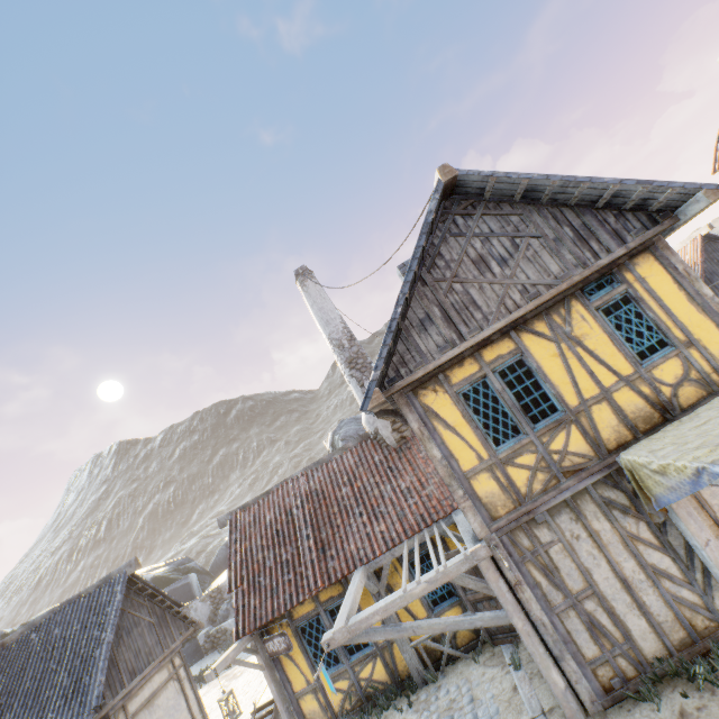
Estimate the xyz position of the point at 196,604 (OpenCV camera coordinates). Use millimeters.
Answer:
(-10174, 15278, 22375)

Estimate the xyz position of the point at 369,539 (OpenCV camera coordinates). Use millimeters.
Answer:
(249, 4698, 9367)

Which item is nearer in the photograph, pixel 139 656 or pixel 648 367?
pixel 648 367

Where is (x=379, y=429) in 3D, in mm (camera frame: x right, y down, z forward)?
(622, 2220, 11367)

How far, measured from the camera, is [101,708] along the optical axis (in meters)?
9.20

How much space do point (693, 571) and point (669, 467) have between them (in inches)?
96.7

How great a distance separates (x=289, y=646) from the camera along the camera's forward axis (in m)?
8.67

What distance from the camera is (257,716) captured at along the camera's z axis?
10008 millimetres

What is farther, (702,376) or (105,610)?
(105,610)

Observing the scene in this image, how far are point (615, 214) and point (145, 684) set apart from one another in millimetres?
16864

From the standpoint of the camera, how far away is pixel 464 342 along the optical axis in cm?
664

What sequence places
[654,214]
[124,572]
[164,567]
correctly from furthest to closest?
[164,567] > [124,572] > [654,214]

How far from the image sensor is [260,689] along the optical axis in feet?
42.8

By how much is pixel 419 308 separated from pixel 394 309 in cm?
82

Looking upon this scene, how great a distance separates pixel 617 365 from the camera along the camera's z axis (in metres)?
6.49

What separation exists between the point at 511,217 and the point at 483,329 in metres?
2.33

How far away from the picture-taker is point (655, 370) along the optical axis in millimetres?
6387

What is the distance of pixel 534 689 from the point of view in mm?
6676

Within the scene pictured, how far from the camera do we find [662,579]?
19.2 feet

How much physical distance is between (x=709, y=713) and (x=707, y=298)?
6312 millimetres

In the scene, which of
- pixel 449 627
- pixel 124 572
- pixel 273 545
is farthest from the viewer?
pixel 124 572

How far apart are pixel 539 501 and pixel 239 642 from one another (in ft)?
26.3

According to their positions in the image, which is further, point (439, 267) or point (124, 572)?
point (124, 572)
